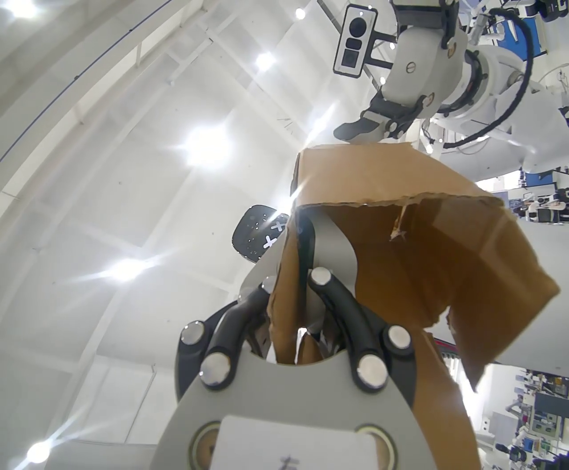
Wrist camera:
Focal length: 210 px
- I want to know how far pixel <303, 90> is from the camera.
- 14.3 feet
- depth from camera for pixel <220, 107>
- 12.4 feet
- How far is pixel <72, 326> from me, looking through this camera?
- 10.1 feet
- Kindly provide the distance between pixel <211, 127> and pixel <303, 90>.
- 6.7 feet
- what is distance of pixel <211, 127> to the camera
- 12.3 feet
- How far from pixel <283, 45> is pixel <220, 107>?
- 6.1 feet
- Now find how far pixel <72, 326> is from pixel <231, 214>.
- 10.3 feet
